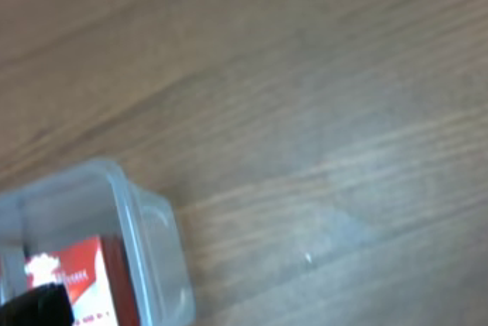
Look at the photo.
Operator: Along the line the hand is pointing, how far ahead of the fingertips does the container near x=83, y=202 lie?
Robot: approx. 23.7 centimeters
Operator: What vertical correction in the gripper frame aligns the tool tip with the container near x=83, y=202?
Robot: 12.3 centimeters down
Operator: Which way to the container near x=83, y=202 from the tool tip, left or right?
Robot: left
